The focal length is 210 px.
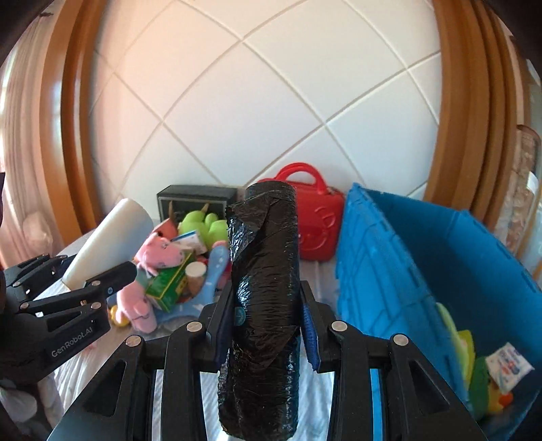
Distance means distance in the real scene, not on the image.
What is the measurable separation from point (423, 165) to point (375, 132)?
25.4 cm

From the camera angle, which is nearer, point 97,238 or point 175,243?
point 97,238

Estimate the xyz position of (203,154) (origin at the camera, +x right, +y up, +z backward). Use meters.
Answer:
(-0.231, 0.282, -0.708)

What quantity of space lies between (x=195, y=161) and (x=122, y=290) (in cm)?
53.6

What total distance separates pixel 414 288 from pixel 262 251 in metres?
0.17

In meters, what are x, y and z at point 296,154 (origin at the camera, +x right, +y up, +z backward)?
(0.101, 0.266, -0.679)

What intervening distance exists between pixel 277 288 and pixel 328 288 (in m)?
0.53

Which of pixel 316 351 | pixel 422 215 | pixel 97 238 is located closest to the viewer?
pixel 316 351

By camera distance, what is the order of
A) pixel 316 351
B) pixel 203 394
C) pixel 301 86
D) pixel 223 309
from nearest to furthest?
pixel 316 351, pixel 223 309, pixel 203 394, pixel 301 86

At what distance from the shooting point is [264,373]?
7.6 centimetres

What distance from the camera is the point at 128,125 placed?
0.65m

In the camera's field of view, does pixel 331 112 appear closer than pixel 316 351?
No

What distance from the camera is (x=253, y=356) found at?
0.261 ft

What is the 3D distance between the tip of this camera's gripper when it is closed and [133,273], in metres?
0.11

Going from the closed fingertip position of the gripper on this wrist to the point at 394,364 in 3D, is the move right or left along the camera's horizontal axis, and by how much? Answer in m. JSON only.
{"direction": "right", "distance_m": 0.040}

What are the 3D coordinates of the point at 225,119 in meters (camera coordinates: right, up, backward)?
(-0.143, 0.388, -0.638)

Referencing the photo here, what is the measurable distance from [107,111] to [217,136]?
0.58m

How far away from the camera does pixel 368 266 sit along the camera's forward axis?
0.939 feet

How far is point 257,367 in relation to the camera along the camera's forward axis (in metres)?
0.08

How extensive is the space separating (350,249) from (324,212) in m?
0.20

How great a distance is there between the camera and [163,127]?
658 mm

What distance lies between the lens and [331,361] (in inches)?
2.28

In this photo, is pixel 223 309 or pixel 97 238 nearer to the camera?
pixel 223 309

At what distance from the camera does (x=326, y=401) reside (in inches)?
11.59

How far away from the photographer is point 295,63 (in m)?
0.52

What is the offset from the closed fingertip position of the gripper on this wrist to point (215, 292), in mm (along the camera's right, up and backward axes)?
(-122, -106, -341)

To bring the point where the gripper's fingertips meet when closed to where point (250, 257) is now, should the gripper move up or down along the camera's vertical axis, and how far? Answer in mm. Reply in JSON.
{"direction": "up", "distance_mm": 24}
